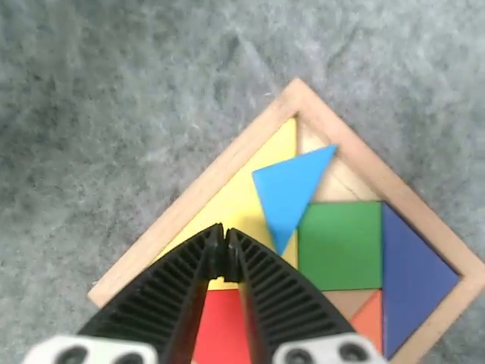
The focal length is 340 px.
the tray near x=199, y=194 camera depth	14.2 centimeters
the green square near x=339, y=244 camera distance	14.7 centimeters
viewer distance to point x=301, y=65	15.1 centimeters
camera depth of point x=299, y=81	14.5 centimeters
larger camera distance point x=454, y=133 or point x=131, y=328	Point x=454, y=133
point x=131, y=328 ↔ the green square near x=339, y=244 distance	9.5 centimeters
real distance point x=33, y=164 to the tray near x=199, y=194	7.1 centimeters
